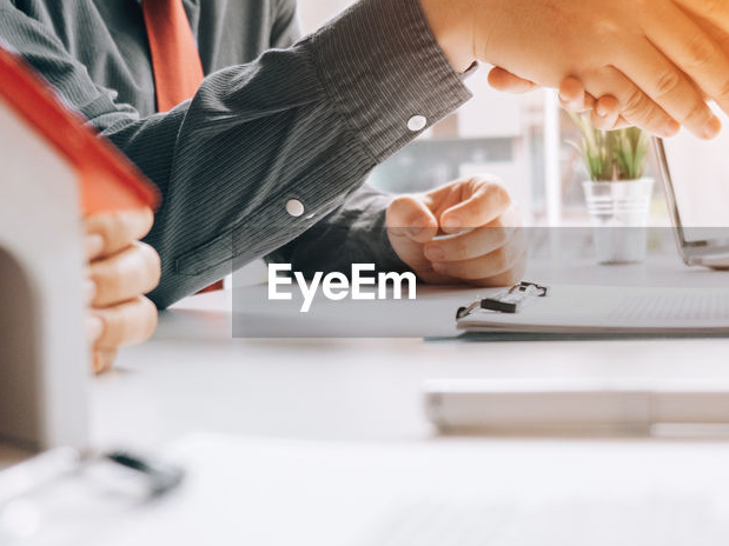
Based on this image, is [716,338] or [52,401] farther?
[716,338]

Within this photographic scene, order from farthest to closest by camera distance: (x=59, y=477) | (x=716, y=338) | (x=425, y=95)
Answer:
(x=425, y=95) > (x=716, y=338) > (x=59, y=477)

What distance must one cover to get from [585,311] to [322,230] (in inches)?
20.9

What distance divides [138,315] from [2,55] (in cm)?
30

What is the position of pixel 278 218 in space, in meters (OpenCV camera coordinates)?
(-0.07, -0.05, 0.87)

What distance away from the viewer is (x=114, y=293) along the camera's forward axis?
63 cm

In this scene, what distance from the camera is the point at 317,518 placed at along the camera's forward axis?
1.10ft

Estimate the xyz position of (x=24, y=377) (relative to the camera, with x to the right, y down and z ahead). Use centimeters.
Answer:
(-14, 4, 43)

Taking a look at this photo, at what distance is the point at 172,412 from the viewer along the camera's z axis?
1.73 feet

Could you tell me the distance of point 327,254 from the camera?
1213 mm

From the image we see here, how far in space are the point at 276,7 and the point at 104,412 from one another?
1.21m

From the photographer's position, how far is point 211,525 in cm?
33

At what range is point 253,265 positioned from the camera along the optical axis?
1.46 meters

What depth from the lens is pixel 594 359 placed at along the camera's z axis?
24.7 inches

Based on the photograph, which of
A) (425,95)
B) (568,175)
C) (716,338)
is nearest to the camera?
(716,338)

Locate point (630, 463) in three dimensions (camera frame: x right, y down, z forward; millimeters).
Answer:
(104, 75, 390)

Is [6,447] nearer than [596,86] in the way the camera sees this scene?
Yes

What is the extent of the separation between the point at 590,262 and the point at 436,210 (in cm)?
31

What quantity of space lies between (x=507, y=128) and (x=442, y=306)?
246 centimetres

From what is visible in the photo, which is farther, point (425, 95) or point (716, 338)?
point (425, 95)

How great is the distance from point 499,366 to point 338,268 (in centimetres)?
59

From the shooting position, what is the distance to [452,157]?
3342 mm

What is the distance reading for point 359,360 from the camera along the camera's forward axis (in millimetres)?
651
